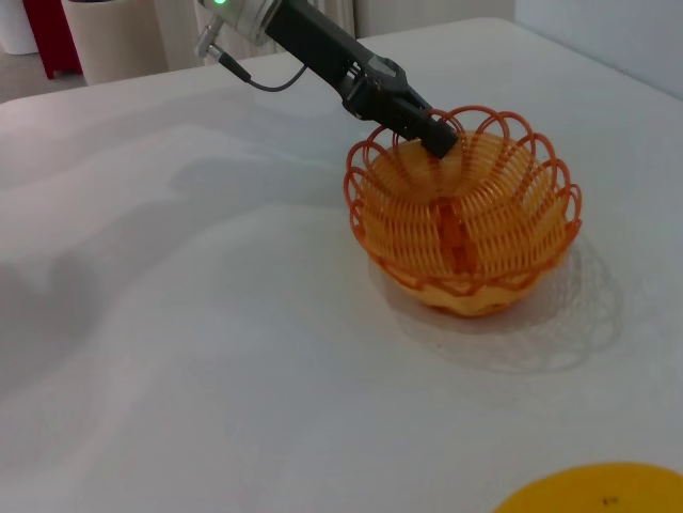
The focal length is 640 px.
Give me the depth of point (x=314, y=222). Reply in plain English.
Somewhere near 43.9 centimeters.
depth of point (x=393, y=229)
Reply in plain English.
The camera is 39.1 centimeters from point (x=393, y=229).
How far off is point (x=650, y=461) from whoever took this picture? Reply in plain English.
It's roughly 26.7 centimeters from the lens.
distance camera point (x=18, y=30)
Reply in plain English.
I'd estimate 277.2 centimeters.
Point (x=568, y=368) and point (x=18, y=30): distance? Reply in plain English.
Roughly 306.0 centimeters in a straight line.
